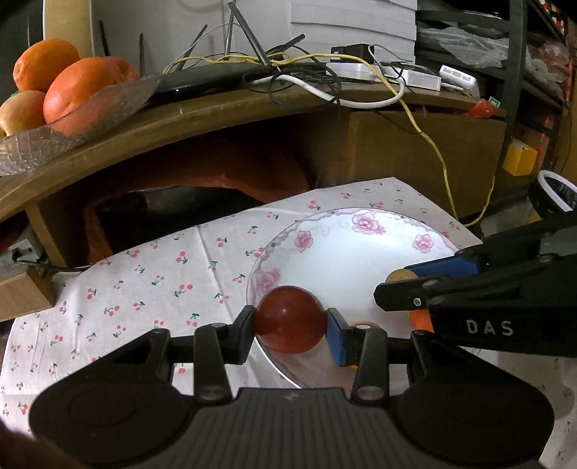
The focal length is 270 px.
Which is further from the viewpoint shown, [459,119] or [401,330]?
[459,119]

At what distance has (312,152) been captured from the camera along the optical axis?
0.451 m

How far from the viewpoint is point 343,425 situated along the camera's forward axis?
47mm

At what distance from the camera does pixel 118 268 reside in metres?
0.256

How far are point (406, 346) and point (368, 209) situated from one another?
180mm

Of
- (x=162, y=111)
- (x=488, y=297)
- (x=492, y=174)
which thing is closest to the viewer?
(x=488, y=297)

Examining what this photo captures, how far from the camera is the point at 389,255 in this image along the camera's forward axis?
23.9 centimetres

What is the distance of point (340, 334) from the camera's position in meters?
0.110

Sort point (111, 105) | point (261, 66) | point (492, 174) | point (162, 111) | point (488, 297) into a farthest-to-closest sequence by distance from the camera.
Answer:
1. point (492, 174)
2. point (261, 66)
3. point (162, 111)
4. point (111, 105)
5. point (488, 297)

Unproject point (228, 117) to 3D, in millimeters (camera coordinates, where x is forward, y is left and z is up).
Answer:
(238, 62, 132)

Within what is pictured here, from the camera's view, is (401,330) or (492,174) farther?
(492,174)

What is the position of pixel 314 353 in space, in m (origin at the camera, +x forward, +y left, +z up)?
(0.173, -0.017, -0.070)

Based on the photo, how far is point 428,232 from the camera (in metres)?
0.226

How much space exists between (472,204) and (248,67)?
536 mm

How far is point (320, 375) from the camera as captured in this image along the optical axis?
15.5cm

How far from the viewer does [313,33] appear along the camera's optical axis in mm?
485

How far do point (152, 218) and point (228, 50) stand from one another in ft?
1.133

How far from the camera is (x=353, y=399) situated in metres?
0.057

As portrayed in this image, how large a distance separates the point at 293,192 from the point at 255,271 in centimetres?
24.5

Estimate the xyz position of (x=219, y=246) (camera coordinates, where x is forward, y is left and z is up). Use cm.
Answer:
(27.7, 7.5, 0.4)

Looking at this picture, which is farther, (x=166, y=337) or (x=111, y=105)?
(x=111, y=105)

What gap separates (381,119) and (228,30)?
0.363m

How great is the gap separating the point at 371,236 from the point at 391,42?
0.678 meters
